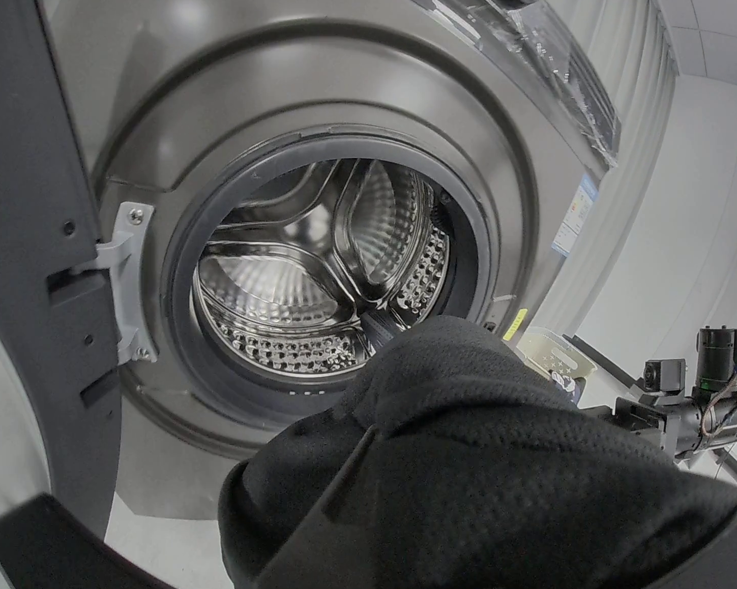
the spot at pixel (485, 274) depth value ... 11 inches
camera-to-spot at pixel (620, 222) distance ... 55 inches
depth at the spot at pixel (268, 188) ... 16 inches
distance camera to the spot at pixel (227, 136) ... 6 inches
d(the spot at pixel (227, 136), the spot at pixel (626, 254)) ... 103 inches
direct distance the spot at pixel (268, 188)–the spot at pixel (485, 274) ... 14 inches
lens-to-spot at pixel (604, 121) distance ... 8 inches
depth reading for the spot at pixel (626, 254) ... 61 inches
